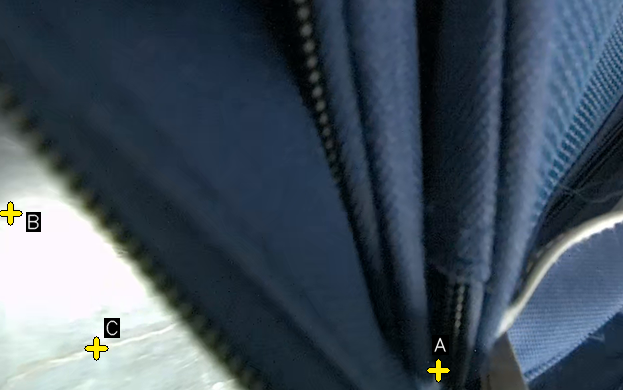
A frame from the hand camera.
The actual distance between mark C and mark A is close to 10.2 cm.
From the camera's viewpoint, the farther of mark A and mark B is mark B.
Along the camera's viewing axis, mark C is 14.6 cm out.
